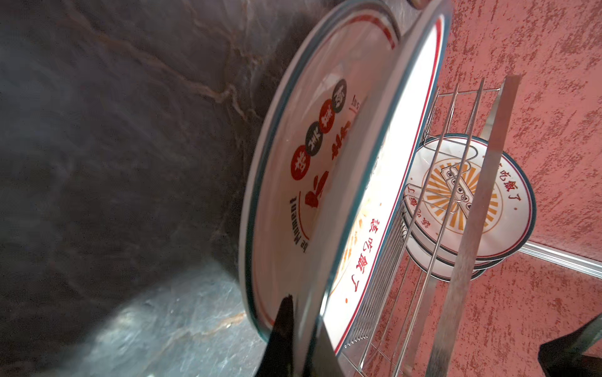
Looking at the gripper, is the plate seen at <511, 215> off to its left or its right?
right

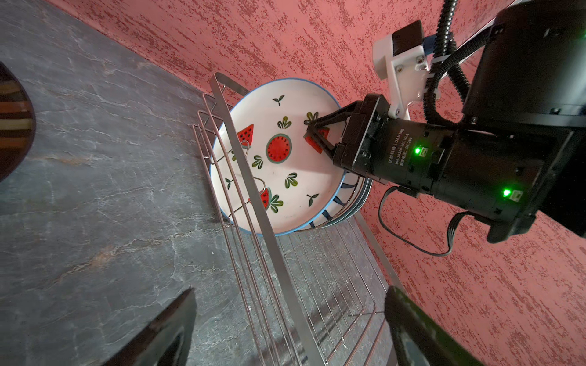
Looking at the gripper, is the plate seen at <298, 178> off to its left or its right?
right

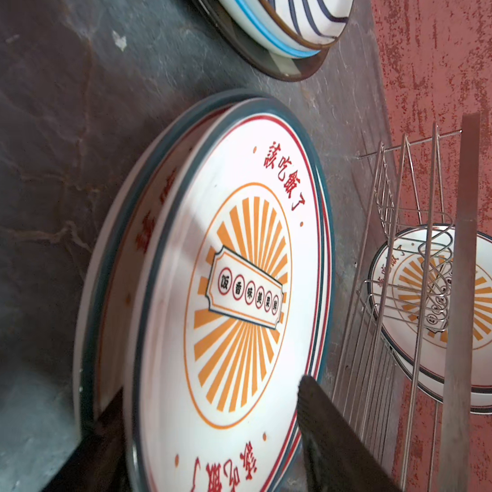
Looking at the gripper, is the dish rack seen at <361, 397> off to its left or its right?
right

